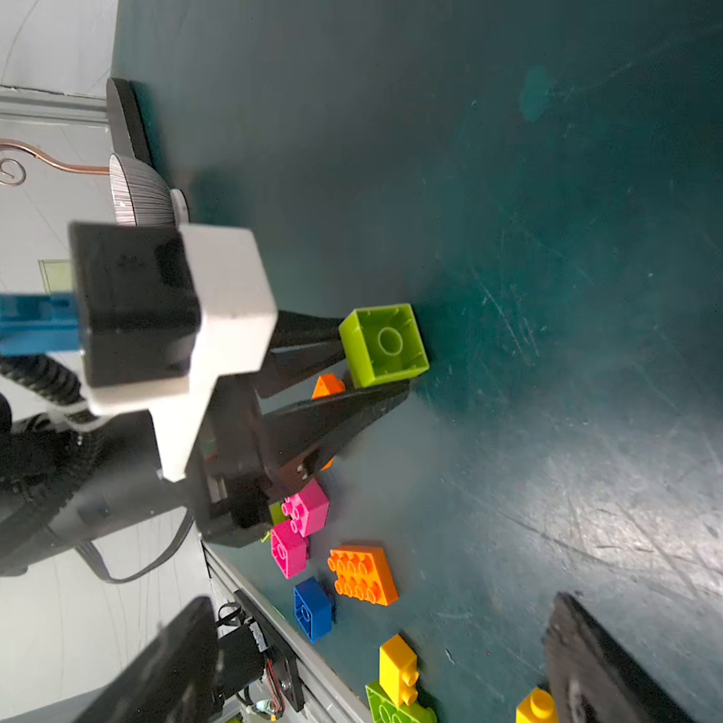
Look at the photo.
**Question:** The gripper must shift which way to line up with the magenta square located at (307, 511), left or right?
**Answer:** left

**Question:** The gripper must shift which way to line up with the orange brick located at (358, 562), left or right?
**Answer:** left

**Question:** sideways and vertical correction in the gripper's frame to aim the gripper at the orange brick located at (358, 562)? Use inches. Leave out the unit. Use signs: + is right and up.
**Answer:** (-0.4, -5.7)

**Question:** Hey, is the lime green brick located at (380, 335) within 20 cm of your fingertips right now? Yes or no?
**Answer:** yes

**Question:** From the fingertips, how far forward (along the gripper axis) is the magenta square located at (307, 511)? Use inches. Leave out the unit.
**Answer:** 7.3

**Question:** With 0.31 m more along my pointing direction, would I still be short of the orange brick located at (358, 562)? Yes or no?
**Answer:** no

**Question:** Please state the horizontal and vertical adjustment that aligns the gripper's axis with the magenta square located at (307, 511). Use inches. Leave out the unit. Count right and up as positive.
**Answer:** (-2.0, -5.6)

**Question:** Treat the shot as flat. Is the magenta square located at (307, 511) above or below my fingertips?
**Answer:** above

